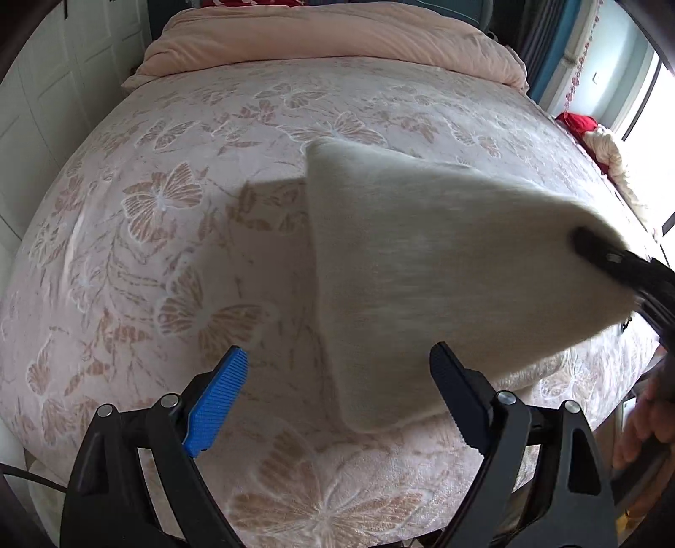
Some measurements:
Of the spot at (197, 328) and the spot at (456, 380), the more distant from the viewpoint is the spot at (197, 328).
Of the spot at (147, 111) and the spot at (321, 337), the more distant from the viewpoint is the spot at (147, 111).
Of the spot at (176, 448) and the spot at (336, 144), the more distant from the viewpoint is the spot at (336, 144).
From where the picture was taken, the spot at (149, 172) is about 11 inches away.
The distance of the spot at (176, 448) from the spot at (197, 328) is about 7 inches.
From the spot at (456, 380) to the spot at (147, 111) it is 29 inches.
